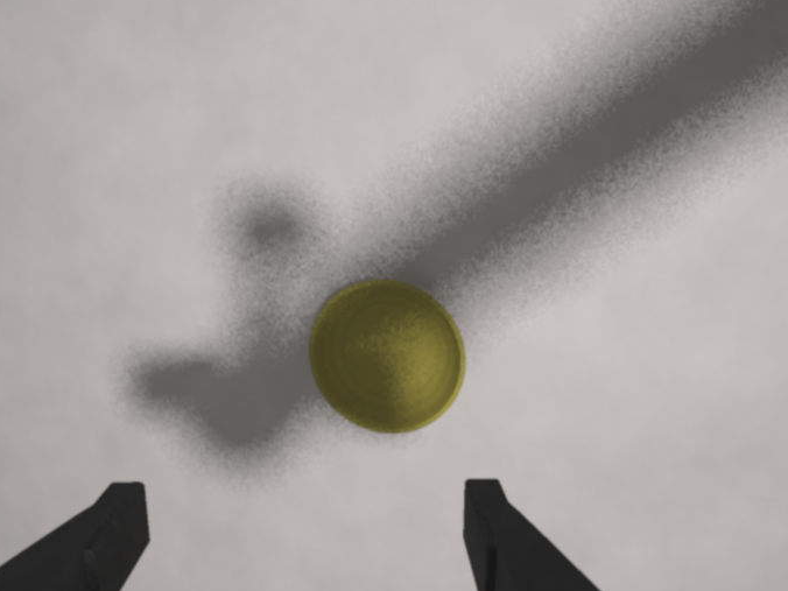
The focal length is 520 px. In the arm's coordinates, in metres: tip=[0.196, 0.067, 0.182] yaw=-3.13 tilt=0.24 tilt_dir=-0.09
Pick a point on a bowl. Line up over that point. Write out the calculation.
Bowl: pixel (387, 356)
Where the gripper would land: (405, 342)
Error right in the image ~ -0.011 m
Error up in the image ~ -0.010 m
Image right, in the arm's axes = (cos(yaw), sin(yaw)) = (cos(-3.13), sin(-3.13)) = (-1.000, -0.012)
Image up, in the arm's axes = (-sin(yaw), cos(yaw)) = (0.012, -1.000)
Move = error right * image right + error up * image up = -0.011 * (-1.000, -0.012) + (-0.010) * (0.012, -1.000) = (0.011, 0.010) m
New position = tip + move = (0.196, 0.067) + (0.011, 0.010) = (0.207, 0.077) m
Length of the move = sqrt(0.011**2 + 0.010**2) = 0.015 m
Already lined up (within 0.02 m)? 0.015 < 0.02, so yes
